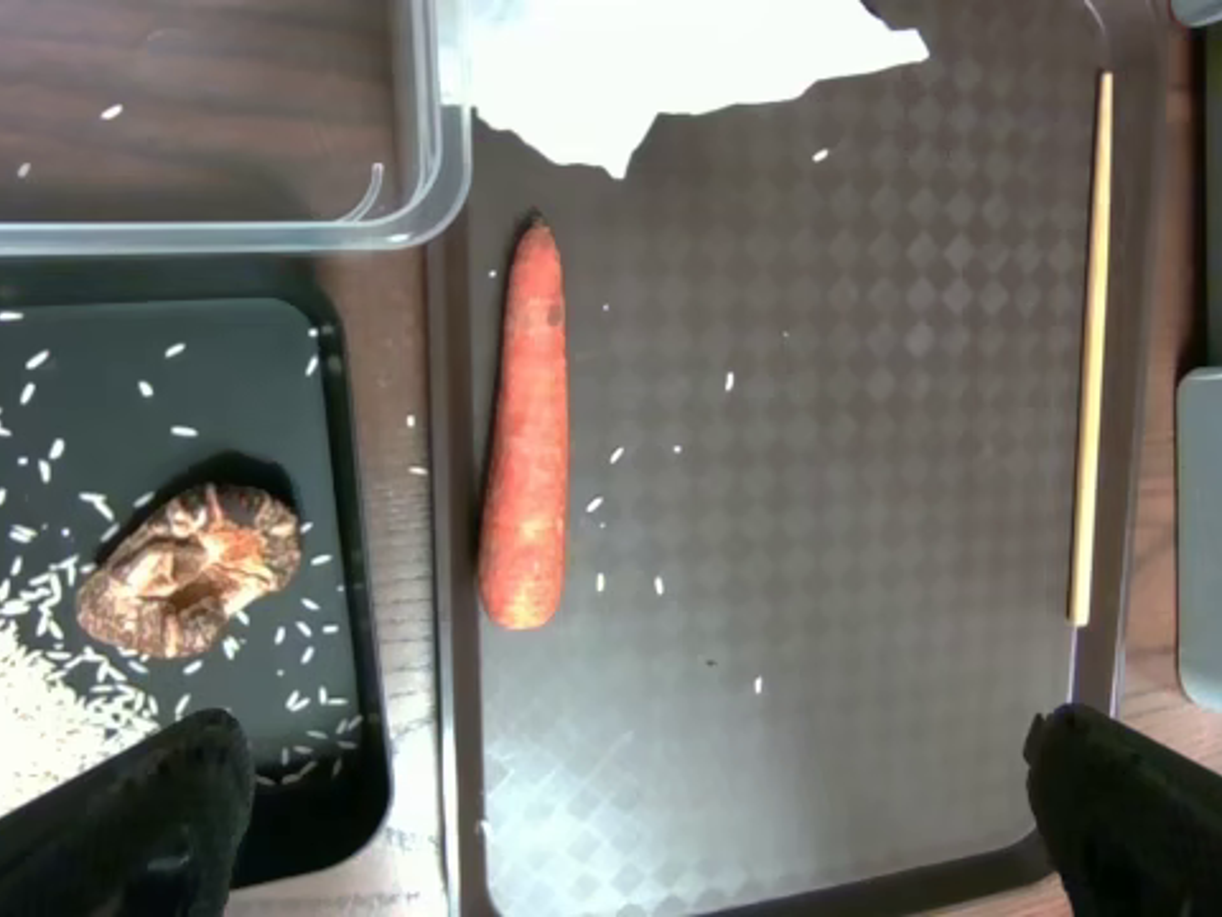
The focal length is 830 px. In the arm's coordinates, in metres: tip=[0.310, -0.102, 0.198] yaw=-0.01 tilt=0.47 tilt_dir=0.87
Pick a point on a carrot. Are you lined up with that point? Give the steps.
Carrot: at (525, 500)
Going straight down, the gripper lands at: (461, 501)
Offset right in the image ≈ 0.019 m
Offset up in the image ≈ 0.002 m
Image right, in the arm's axes = (cos(yaw), sin(yaw)) = (cos(-0.01), sin(-0.01)) = (1.000, -0.010)
Image up, in the arm's axes = (-sin(yaw), cos(yaw)) = (0.010, 1.000)
Move = offset right × image right + offset up × image up = 0.019 × (1.000, -0.010) + 0.002 × (0.010, 1.000) = (0.019, 0.002) m
Goal = tip + move = (0.310, -0.102) + (0.019, 0.002) = (0.329, -0.100) m
Distance to move = √(0.019² + 0.002²) = 0.019 m
Lined up (within 0.02 m)? 0.019 < 0.02, so yes
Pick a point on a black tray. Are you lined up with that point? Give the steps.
Black tray: at (734, 742)
Going straight down, the gripper lands at: (461, 501)
Offset right in the image ≈ 0.107 m
Offset up in the image ≈ -0.103 m
Image right, in the arm's axes = (cos(yaw), sin(yaw)) = (cos(-0.01), sin(-0.01)) = (1.000, -0.010)
Image up, in the arm's axes = (-sin(yaw), cos(yaw)) = (0.010, 1.000)
Move = offset right × image right + offset up × image up = 0.107 × (1.000, -0.010) + (-0.103) × (0.010, 1.000) = (0.106, -0.104) m
Goal = tip + move = (0.310, -0.102) + (0.106, -0.104) = (0.416, -0.206) m
Distance to move = √(0.106² + (-0.104)²) = 0.148 m
Lined up (within 0.02 m)? 0.148 ≥ 0.02, so no
